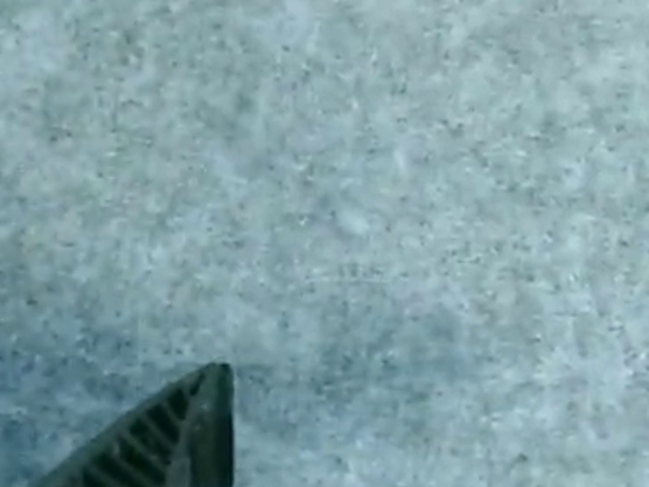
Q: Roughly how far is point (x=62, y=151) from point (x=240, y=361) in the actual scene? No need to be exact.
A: 6 cm
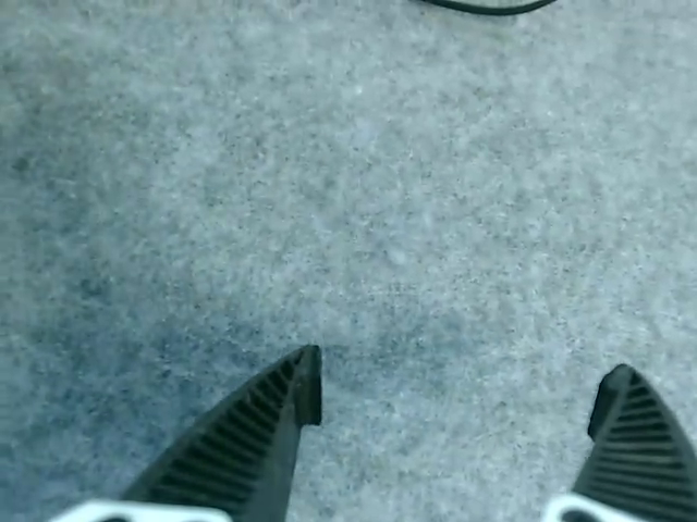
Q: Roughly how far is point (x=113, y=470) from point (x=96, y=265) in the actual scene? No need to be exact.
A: 6 cm
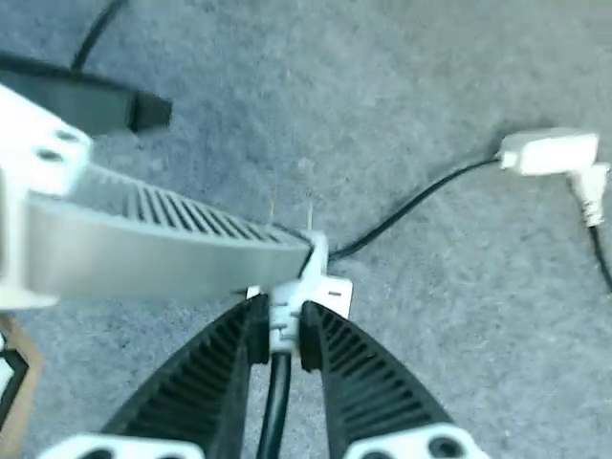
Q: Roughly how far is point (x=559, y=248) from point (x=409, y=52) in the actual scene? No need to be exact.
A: 18 cm
